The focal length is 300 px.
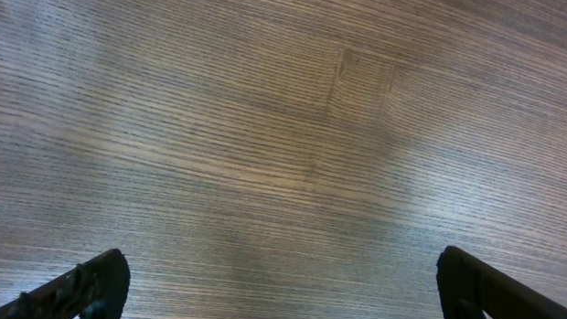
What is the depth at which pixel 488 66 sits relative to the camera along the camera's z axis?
20.9cm

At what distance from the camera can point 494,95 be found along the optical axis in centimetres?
21.2

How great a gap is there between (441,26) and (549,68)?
9.6 centimetres

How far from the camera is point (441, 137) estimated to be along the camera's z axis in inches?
8.09

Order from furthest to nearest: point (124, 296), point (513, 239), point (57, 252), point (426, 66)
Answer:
point (513, 239) → point (426, 66) → point (57, 252) → point (124, 296)

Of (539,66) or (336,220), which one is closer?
(336,220)

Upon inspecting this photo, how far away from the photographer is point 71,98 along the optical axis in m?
0.16

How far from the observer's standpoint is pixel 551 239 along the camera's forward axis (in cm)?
23.1

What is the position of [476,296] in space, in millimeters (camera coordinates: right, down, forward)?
(49, 35, 74)

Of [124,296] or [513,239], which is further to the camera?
[513,239]

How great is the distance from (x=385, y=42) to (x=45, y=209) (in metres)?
0.23

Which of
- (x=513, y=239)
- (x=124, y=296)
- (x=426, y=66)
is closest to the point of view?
(x=124, y=296)

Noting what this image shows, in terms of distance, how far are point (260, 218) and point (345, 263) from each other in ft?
0.22

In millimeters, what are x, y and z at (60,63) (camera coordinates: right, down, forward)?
(-120, -52, 158)

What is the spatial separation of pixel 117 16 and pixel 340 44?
13.0 cm

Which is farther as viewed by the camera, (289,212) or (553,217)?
(553,217)

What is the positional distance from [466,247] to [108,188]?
0.24m

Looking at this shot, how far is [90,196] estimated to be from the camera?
0.542 ft

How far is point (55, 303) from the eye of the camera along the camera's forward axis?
0.210 ft

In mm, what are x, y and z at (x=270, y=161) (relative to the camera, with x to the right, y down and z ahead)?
(-8, 1, 184)

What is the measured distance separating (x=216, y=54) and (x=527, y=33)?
0.22 m

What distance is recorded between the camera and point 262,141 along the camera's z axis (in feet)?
0.60

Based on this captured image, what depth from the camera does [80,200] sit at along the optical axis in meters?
0.17
